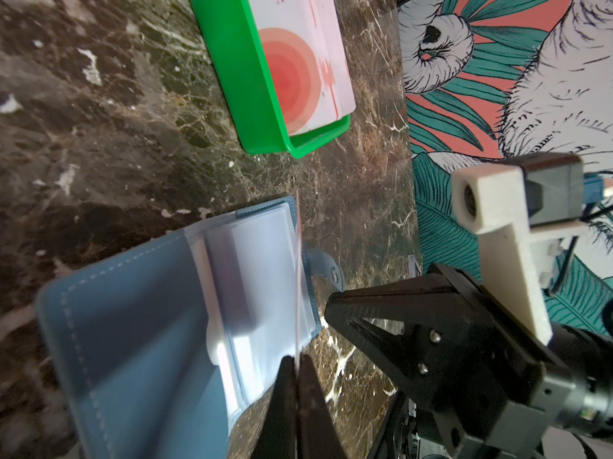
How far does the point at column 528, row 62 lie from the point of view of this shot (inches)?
20.3

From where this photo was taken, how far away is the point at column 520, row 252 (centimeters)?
12.4

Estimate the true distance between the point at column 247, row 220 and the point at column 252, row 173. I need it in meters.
0.035

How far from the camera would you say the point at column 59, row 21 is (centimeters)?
8.6

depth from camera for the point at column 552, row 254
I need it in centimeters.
13.6

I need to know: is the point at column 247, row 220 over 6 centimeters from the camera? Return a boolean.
True

